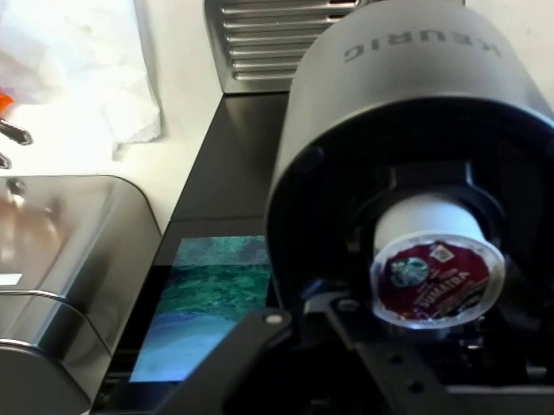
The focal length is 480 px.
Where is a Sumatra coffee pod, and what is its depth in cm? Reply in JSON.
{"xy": [438, 270], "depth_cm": 14.8}
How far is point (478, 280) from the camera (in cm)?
15.0
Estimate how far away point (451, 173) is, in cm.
15.6
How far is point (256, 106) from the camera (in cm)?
39.1
